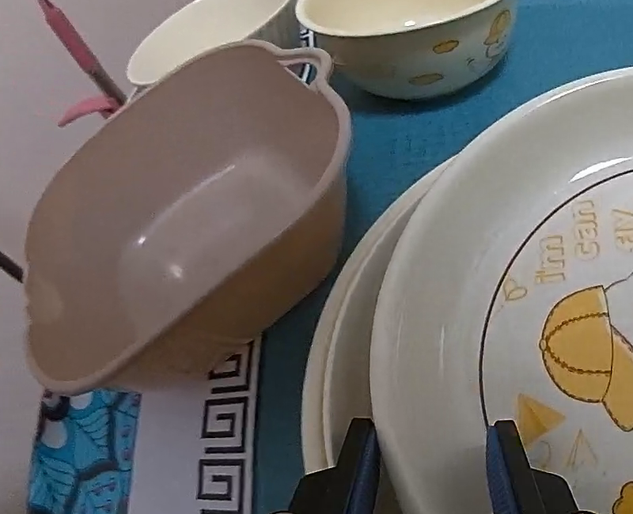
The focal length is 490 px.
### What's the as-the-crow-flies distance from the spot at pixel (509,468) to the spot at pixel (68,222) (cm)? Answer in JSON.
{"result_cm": 21.8}

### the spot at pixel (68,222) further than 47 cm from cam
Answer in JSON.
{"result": false}

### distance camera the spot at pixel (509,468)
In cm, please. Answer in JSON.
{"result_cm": 8.3}

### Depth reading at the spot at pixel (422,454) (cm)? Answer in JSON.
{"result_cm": 11.3}

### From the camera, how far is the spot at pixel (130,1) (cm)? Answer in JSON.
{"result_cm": 82.5}

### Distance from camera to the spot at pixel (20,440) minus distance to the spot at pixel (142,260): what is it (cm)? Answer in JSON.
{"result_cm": 33.9}

